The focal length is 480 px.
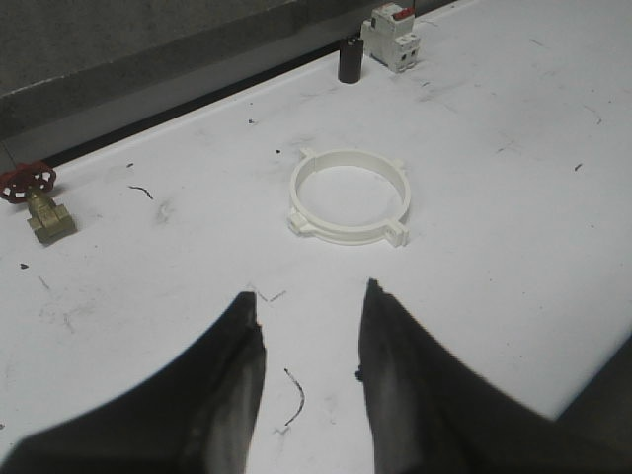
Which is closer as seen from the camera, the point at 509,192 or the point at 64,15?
the point at 509,192

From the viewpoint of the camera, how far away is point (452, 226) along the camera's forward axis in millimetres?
473

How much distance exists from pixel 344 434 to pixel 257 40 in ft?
1.488

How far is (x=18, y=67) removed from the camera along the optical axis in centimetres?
47.2

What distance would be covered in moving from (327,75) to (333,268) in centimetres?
31.8

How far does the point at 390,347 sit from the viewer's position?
97mm

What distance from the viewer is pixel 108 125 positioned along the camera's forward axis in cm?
53.5

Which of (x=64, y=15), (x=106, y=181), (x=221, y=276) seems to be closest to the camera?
(x=221, y=276)

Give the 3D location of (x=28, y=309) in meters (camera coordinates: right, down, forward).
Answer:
(-0.238, 0.078, 0.403)

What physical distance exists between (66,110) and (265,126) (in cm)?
20.8

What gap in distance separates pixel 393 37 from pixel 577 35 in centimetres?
31.7

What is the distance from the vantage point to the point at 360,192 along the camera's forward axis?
0.504 m

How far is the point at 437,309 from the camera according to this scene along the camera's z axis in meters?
0.409

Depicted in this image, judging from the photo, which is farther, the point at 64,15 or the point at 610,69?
the point at 610,69

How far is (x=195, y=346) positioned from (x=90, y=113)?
487 mm

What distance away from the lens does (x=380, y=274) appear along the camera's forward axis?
0.433m

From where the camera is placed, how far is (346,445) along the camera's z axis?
33.6 centimetres

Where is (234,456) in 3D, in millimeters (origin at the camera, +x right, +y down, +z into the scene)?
(-15, 43, 88)

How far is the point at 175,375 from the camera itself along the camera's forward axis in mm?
80

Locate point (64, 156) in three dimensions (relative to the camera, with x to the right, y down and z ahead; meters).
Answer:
(-0.272, -0.063, 0.527)

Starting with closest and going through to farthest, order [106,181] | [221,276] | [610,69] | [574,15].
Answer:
1. [221,276]
2. [106,181]
3. [610,69]
4. [574,15]

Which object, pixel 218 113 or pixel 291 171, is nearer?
pixel 291 171

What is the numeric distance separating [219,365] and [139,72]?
1.621 feet
